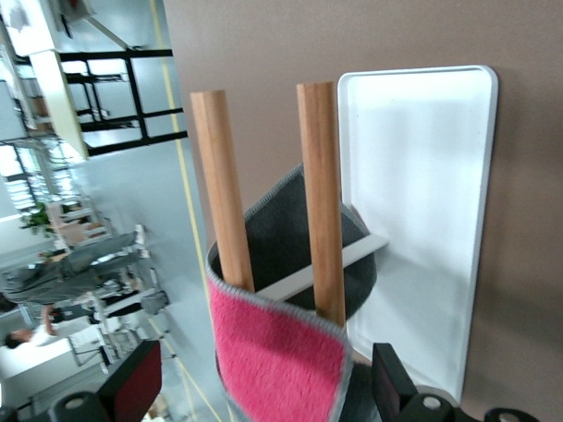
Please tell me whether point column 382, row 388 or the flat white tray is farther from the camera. the flat white tray
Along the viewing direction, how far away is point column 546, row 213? 0.177 metres
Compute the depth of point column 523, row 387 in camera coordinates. 0.215 metres
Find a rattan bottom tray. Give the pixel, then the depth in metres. not in frame
